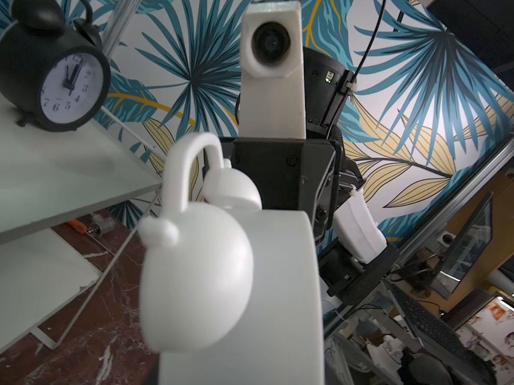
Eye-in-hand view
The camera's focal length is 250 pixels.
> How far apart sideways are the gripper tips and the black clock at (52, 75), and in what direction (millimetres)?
It comes to 159 mm left.
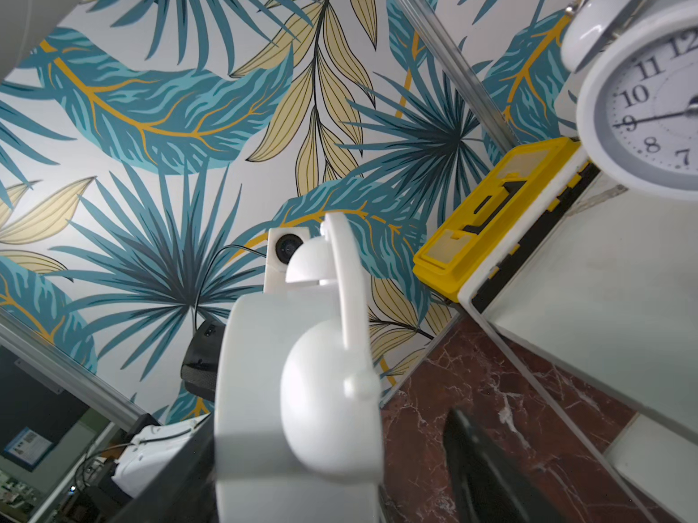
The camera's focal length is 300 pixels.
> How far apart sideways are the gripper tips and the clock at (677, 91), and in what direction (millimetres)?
It comes to 140 mm right.
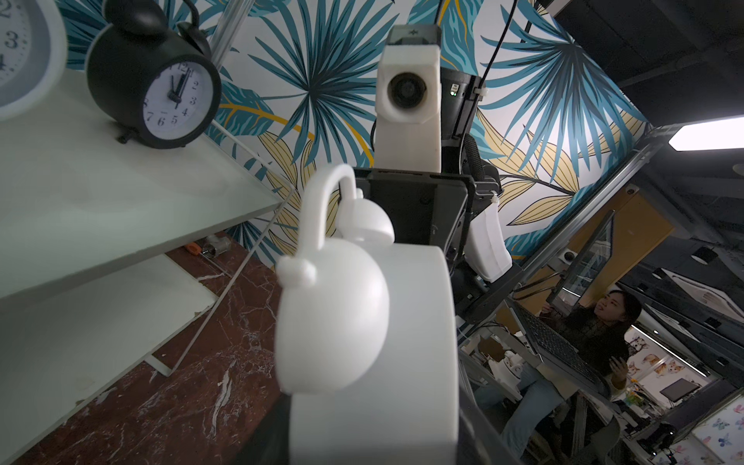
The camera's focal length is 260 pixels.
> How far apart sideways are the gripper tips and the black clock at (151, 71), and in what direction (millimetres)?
It comes to 164 mm left.
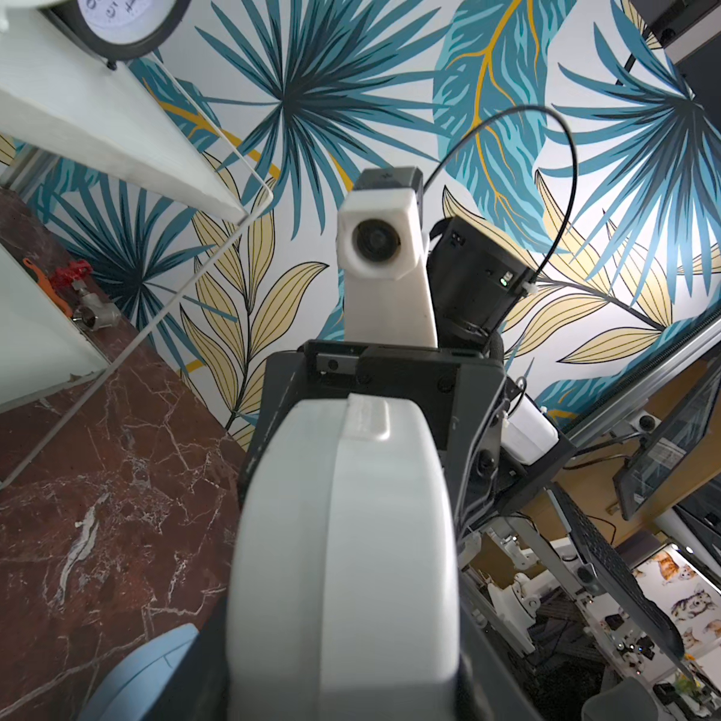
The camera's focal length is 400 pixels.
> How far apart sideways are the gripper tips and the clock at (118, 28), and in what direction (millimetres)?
It comes to 123 mm left.
